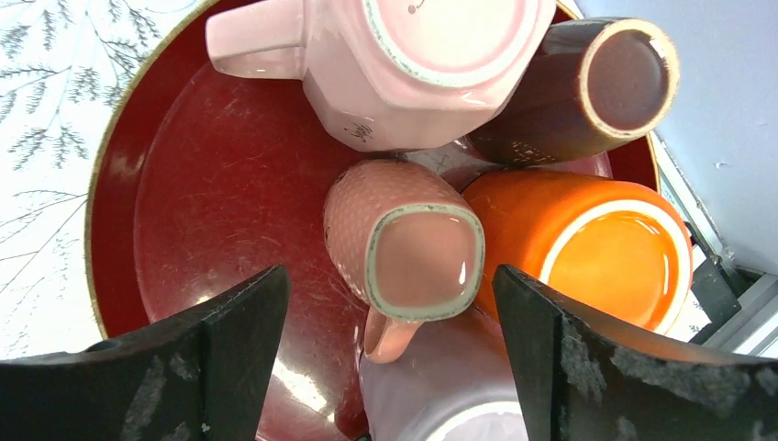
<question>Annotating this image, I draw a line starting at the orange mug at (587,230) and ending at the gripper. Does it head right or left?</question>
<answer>left</answer>
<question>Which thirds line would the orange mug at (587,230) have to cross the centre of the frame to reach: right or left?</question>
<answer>left</answer>
